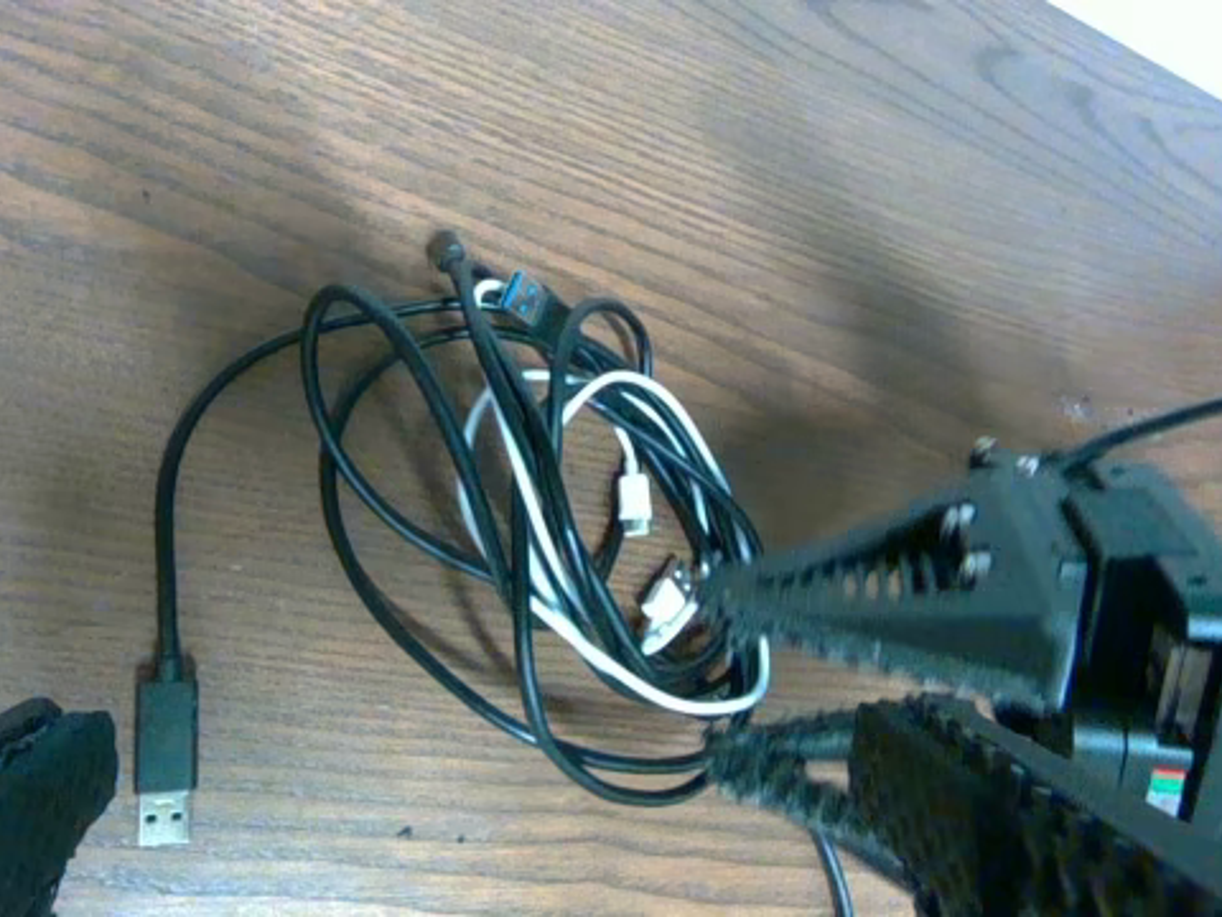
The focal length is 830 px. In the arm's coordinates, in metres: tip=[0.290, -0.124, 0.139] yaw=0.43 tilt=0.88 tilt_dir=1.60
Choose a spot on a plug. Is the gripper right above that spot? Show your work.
Plug: pixel (166, 699)
Spot straight below the gripper: (247, 746)
Error right in the image ≈ -0.022 m
Error up in the image ≈ 0.011 m
Image right, in the arm's axes = (cos(yaw), sin(yaw)) = (cos(0.43), sin(0.43)) = (0.909, 0.417)
Image up, in the arm's axes = (-sin(yaw), cos(yaw)) = (-0.417, 0.909)
Move = error right × image right + error up × image up = -0.022 × (0.909, 0.417) + 0.011 × (-0.417, 0.909) = (-0.025, 0.001) m
Goal = tip + move = (0.290, -0.124) + (-0.025, 0.001) = (0.265, -0.123) m
Length of the move = √((-0.025)² + 0.001²) = 0.025 m
Lined up (within 0.02 m)? 0.025 ≥ 0.02, so no
